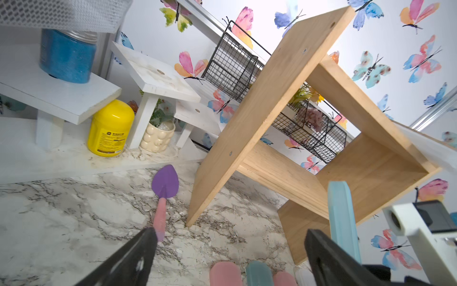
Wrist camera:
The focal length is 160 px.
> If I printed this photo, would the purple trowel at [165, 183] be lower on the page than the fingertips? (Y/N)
N.
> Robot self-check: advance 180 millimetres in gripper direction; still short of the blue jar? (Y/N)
Y
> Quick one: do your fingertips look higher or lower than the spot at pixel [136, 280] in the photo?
In the photo, the fingertips appear higher than the spot at pixel [136, 280].
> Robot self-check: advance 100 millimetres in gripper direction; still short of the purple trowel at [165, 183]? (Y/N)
Y
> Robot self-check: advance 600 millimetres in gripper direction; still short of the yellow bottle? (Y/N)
N
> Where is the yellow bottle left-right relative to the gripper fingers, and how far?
The TCP must translate sideways to align with the yellow bottle, by 247 millimetres left.
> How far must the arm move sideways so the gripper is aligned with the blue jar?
The lateral offset of the blue jar from the gripper fingertips is 255 millimetres left.
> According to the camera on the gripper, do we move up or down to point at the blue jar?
To line up on the blue jar, the camera view shows the gripper should go up.
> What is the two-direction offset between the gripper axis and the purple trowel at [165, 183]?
To center the purple trowel at [165, 183] on the tool axis, the gripper moves 178 millimetres left and 196 millimetres down.
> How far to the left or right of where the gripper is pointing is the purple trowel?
Seen from the wrist camera, the purple trowel is offset from the fingertips by 178 millimetres left.
